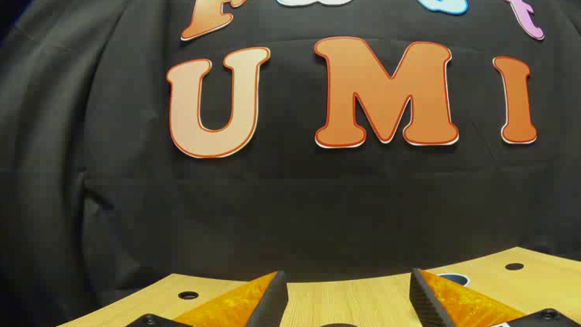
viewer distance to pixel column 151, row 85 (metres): 0.694
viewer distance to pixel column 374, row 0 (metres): 0.590
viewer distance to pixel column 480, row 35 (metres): 0.533
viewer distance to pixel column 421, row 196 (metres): 0.585
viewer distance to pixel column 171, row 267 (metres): 0.691
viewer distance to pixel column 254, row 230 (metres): 0.647
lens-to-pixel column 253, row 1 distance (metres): 0.654
